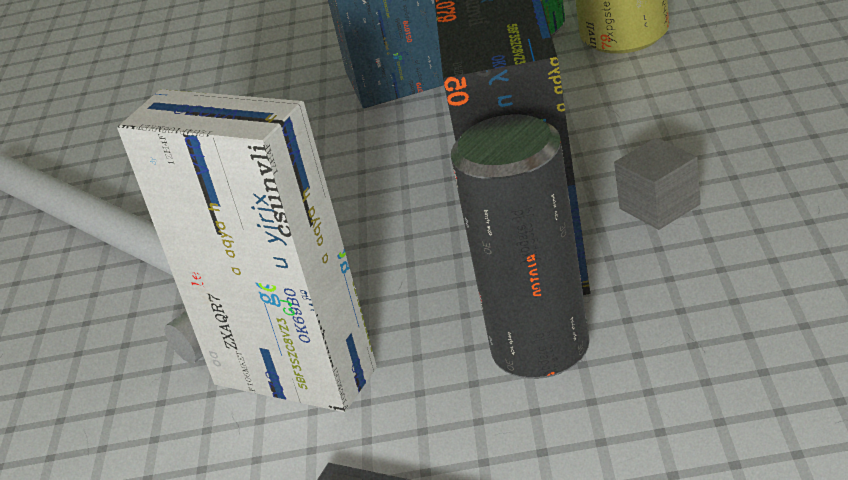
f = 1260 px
Prompt: How far would I have to move to get from the box at <252, 243> to pixel <521, 254> in a straight line (cm)? Digits only.
Response: 13.1

Prompt: How far would I have to move to get from the can at <522, 244> to pixel <441, 3> in a straight line (cm)? Digits only.
Response: 16.7

Prompt: How far would I have to move to get from the cube at <657, 183> to pixel <2, 376> in a straight line (cm)? Digits only.
Response: 40.2

Prompt: How far would I have to move to get from pixel <795, 26> to pixel <618, 99> in a straight line (cm)? Digits only.
Response: 15.0

Prompt: How far would I have to move to get from pixel <614, 446> to pixel <633, 305> in a straight line (cm)? Digits only.
Response: 10.7

Prompt: How do the cube at <657, 183> and pixel <521, 254> compare, which is closer to the camera?
Response: pixel <521, 254>

Prompt: What is the depth value of the box at <252, 243> (cm)? Digits only.
Response: 61.6

Prompt: Does the can at <522, 244> fall at a range of less than 100 cm from the camera? Answer yes or no.
Response: Yes.

